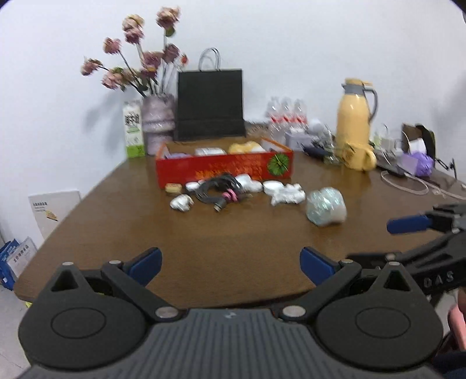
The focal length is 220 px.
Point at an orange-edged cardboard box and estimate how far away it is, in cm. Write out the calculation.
Position in the image: (274, 163)
Opposite edges: (155, 165), (293, 155)
Span in the image = √((293 − 155)² + (165 − 155)²) = 138 px
Real span ≈ 32.7 cm
Depth = focal length × real span ÷ span in the image = 220 × 32.7 ÷ 138 = 52.1 cm
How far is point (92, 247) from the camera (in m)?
0.279
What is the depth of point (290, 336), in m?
0.048
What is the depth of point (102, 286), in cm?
7.9
